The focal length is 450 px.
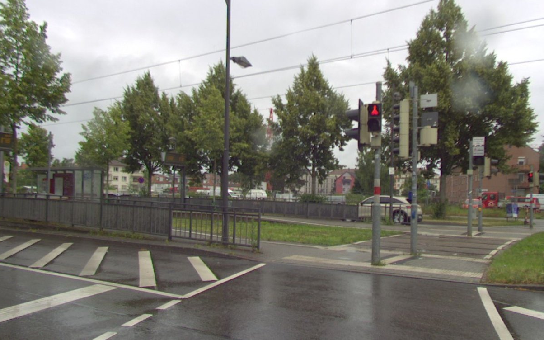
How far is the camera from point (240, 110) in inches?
1583

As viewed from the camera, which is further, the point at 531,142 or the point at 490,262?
the point at 531,142

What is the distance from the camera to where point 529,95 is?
28.1m

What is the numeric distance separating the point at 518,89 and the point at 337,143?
12623mm

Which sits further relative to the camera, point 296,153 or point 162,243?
point 296,153

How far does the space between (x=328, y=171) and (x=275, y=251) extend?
29.0 m

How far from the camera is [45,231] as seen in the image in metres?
14.3

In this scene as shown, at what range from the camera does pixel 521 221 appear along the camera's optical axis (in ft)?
102

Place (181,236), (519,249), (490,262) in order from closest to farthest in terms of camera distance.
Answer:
(490,262)
(519,249)
(181,236)

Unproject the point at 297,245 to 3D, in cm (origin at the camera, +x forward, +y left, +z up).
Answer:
(1267, -72, -207)

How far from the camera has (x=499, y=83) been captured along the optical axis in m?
28.3

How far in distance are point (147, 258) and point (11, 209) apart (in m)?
9.12

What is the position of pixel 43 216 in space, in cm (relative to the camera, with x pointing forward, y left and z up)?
(1486, 752, -151)

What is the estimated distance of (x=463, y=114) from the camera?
96.8ft

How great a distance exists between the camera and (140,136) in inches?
1869

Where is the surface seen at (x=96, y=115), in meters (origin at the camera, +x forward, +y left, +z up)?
(31.73, 12.19, 3.70)

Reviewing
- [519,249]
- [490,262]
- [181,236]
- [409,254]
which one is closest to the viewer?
[490,262]

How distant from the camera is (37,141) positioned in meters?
36.7

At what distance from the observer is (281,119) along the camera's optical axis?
34.6m

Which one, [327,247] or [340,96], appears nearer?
[327,247]

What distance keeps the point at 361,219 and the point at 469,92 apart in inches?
450

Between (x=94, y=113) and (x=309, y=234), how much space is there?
73.3 ft

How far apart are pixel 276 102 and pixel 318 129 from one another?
3875 mm
